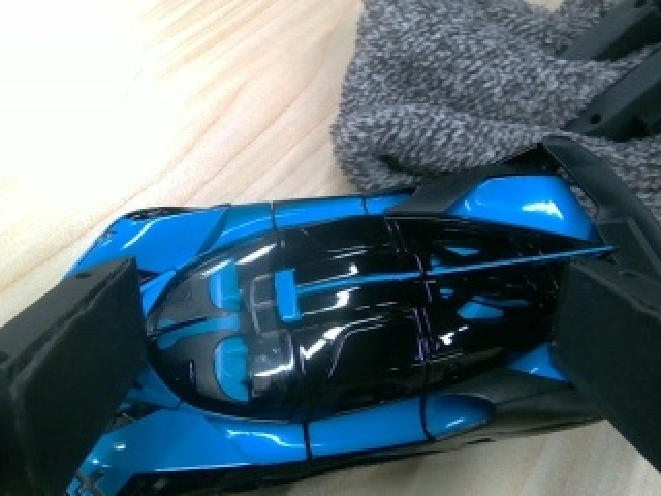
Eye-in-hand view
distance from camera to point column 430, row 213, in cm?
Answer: about 11.2 cm
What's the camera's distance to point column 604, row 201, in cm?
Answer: about 11.4 cm
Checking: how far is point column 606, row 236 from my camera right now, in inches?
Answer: about 4.3 in
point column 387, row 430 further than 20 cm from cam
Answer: no
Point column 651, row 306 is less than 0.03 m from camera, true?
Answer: no
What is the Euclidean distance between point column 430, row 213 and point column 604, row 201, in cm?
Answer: about 4.3 cm
